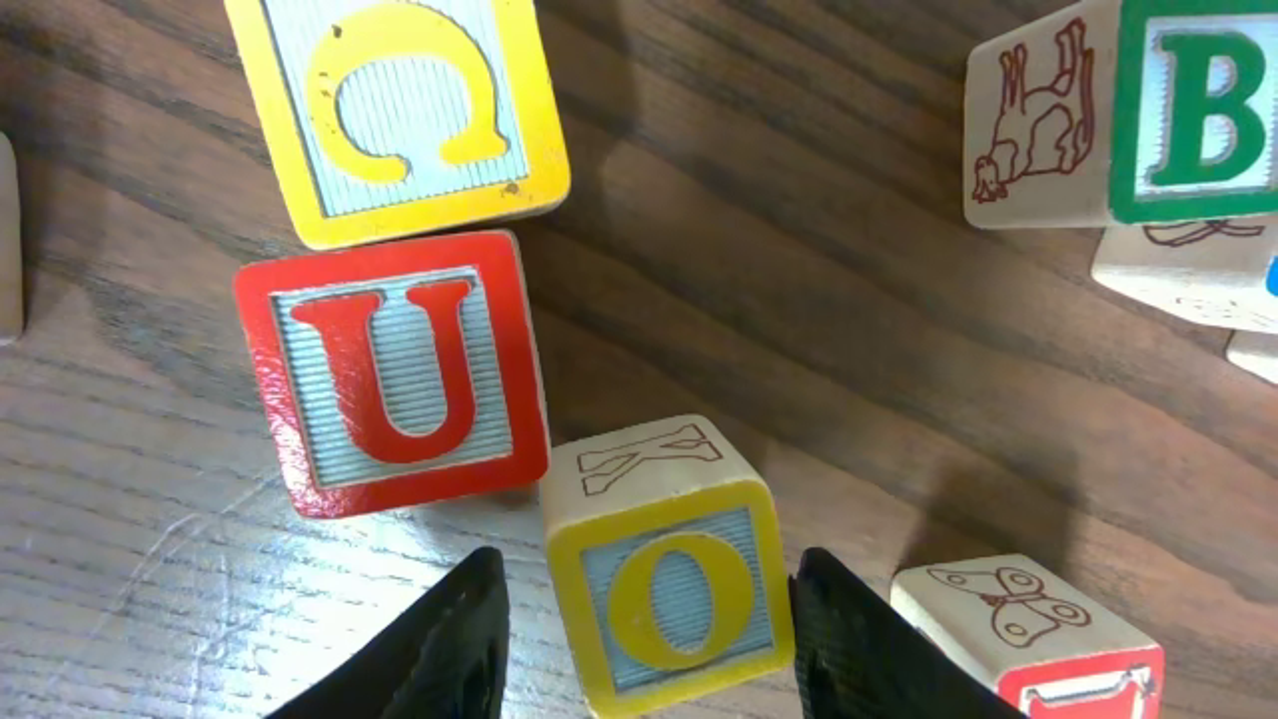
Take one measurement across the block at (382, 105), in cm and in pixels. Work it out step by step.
True size ≈ 2.9 cm
Edges: (265, 127), (548, 76)
Apparent size = sqrt((548 - 265)^2 + (127 - 76)^2) = 288 px
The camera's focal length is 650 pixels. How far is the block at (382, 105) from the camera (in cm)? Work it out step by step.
Depth = focal length * true size / apparent size = 650 * 2.9 / 288 = 6.5 cm
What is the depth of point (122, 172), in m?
0.090
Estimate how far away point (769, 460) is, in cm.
11.6
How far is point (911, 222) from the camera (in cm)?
11.3
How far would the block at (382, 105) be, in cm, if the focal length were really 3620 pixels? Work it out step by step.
Depth = focal length * true size / apparent size = 3620 * 2.9 / 288 = 36.5 cm
